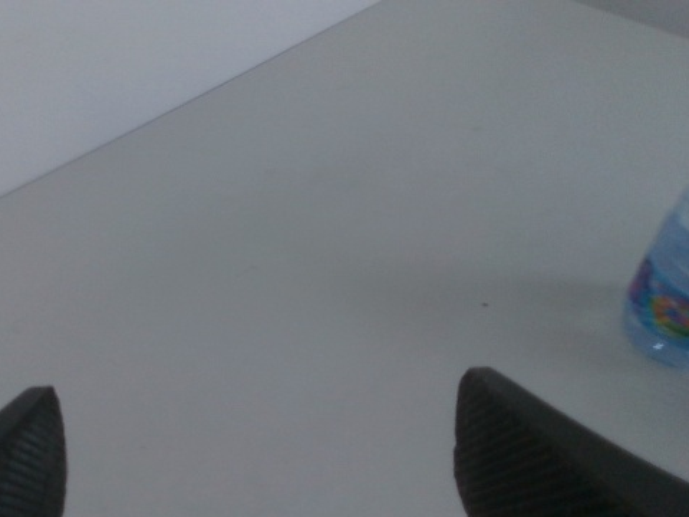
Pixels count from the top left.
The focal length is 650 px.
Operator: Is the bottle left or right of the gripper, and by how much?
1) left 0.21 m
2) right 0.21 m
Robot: 2
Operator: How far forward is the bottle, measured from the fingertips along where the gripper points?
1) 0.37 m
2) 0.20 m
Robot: 2
